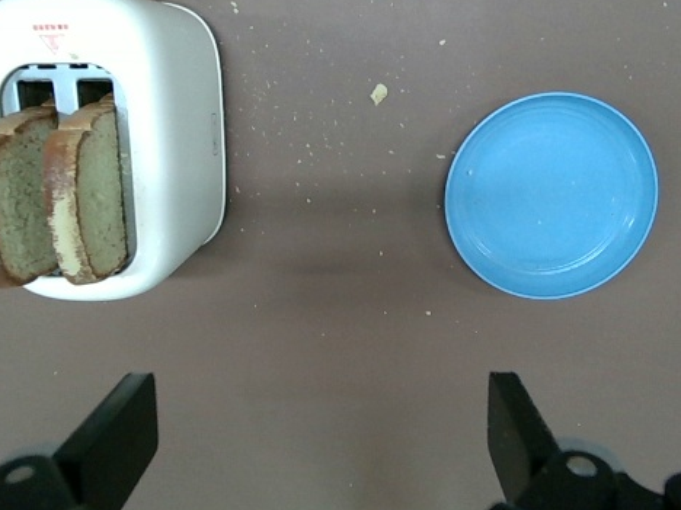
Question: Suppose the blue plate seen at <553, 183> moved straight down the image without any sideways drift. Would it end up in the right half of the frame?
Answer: Yes

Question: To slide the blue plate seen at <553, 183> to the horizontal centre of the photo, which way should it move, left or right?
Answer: Left

